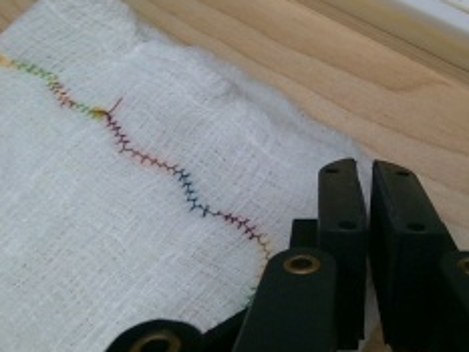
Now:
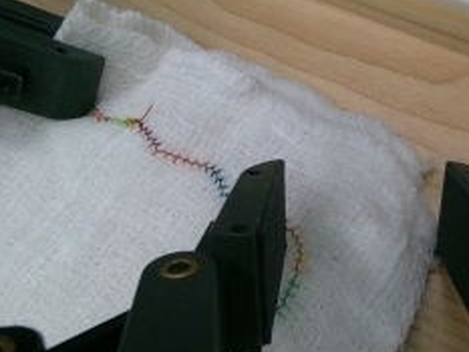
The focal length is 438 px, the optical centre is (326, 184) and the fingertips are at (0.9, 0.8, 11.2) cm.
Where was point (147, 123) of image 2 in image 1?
[116, 117]
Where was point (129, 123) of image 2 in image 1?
[97, 114]
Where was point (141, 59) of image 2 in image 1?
[114, 45]
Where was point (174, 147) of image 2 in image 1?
[142, 147]
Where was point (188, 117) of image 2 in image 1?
[159, 116]
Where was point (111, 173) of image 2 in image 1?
[74, 168]
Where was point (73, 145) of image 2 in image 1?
[34, 132]
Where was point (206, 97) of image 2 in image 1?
[179, 96]
